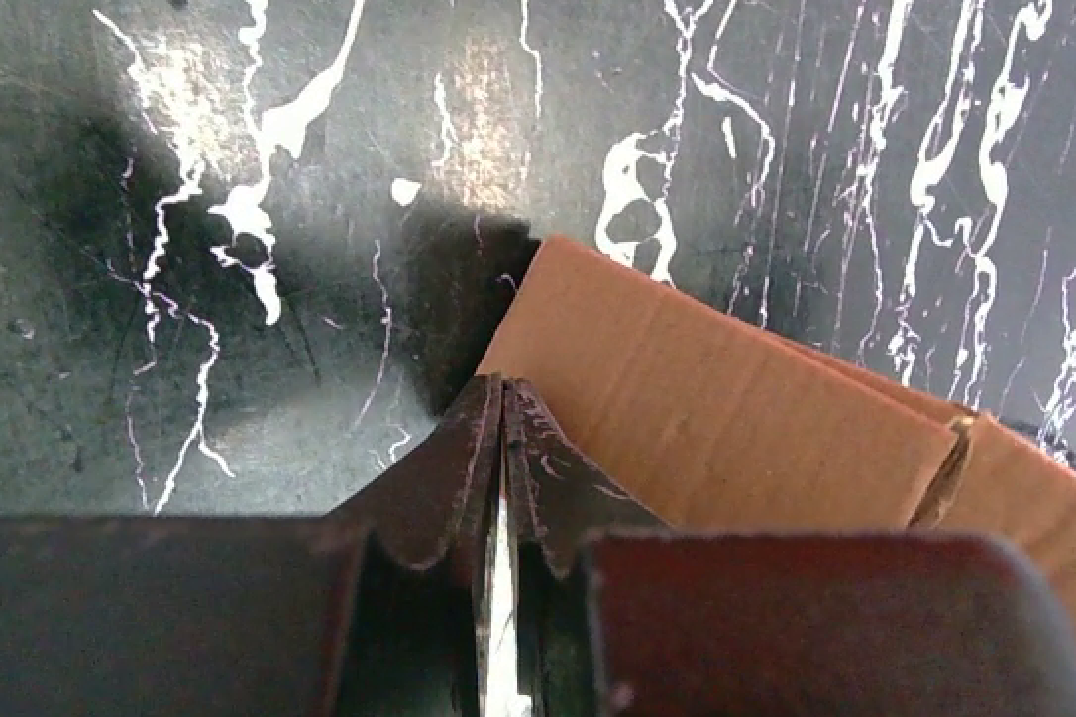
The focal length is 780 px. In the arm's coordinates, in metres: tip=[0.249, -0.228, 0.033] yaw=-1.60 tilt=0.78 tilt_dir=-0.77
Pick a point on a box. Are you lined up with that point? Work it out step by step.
Box: at (726, 422)
Going straight down, the gripper lands at: (440, 356)
Gap right in the image: about 0.013 m
Gap up in the image: about 0.010 m, ignoring height (the point only appears below the landing spot because of the viewpoint)
Image right, in the arm's axes = (cos(yaw), sin(yaw)) = (cos(-1.60), sin(-1.60)) = (-0.029, -1.000)
Image up, in the arm's axes = (-sin(yaw), cos(yaw)) = (1.000, -0.029)
Move = gap right * image right + gap up * image up = 0.013 * (-0.029, -1.000) + 0.010 * (1.000, -0.029) = (0.010, -0.013) m
Goal = tip + move = (0.249, -0.228) + (0.010, -0.013) = (0.259, -0.241) m
Length of the move = sqrt(0.010^2 + (-0.013)^2) = 0.016 m
Lined up (within 0.02 m)? 0.016 < 0.02, so yes
